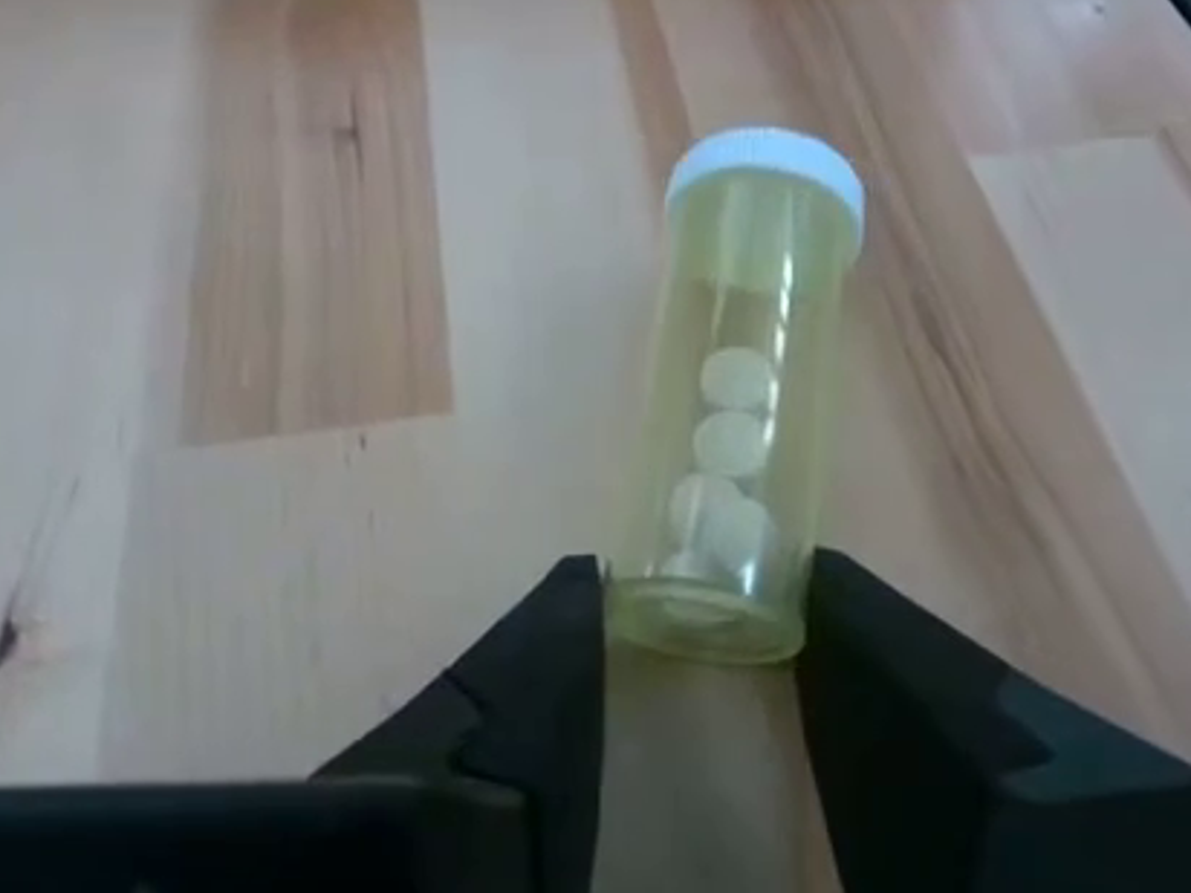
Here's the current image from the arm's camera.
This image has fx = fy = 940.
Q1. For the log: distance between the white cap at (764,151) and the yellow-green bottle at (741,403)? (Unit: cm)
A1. 3.1

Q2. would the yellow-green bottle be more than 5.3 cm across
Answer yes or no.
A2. No

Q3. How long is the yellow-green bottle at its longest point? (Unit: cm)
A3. 6.5

